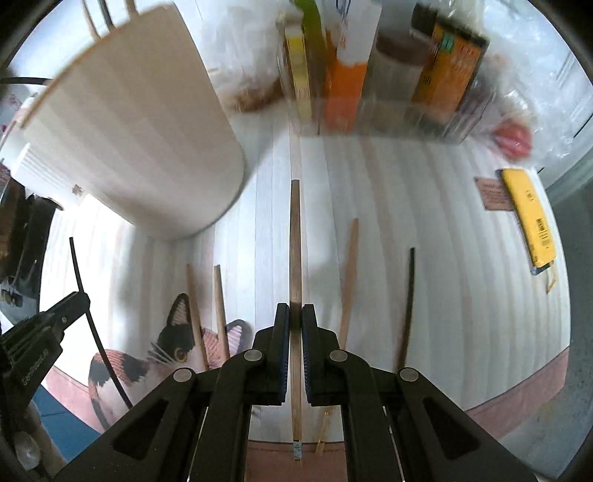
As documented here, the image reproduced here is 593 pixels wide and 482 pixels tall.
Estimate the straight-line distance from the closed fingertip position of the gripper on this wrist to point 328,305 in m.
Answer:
0.079

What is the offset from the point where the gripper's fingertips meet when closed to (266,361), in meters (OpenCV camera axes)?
(-0.012, 0.004, -0.050)

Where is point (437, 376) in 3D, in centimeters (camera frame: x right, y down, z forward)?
(14.1, 12.1, 16.9)

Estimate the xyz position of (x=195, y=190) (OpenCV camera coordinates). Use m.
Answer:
(-0.084, -0.053, 0.174)

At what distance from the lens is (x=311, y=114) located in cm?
22.0

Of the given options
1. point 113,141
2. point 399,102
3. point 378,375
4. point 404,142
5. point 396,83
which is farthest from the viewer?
point 404,142

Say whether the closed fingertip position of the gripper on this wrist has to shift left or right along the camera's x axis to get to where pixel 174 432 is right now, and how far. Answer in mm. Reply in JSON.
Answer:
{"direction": "left", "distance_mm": 34}

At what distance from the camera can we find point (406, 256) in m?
0.205

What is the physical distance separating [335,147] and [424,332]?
0.731 ft

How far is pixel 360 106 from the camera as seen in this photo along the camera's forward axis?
19.9cm

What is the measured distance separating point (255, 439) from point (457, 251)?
0.943ft

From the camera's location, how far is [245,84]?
0.255m

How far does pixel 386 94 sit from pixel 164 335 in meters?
0.354

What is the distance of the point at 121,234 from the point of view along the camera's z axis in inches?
9.88

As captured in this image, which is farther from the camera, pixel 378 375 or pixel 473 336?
pixel 473 336

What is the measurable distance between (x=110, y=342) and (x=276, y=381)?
289 mm

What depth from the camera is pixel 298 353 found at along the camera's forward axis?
4.79 inches

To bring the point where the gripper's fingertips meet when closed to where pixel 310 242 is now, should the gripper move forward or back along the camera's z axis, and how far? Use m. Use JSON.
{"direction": "forward", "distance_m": 0.090}

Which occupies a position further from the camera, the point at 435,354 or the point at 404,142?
the point at 404,142

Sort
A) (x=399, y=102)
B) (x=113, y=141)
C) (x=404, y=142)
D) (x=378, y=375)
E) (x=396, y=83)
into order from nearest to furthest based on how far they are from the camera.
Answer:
(x=378, y=375)
(x=113, y=141)
(x=396, y=83)
(x=399, y=102)
(x=404, y=142)

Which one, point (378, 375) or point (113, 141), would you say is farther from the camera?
point (113, 141)

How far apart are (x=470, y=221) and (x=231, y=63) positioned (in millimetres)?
376

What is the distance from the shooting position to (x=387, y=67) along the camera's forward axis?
0.504ft

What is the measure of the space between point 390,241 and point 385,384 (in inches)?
6.67

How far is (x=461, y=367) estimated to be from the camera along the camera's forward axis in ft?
0.548

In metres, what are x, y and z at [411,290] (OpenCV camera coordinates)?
(0.111, 0.036, 0.196)

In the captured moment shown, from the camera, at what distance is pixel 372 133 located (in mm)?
238
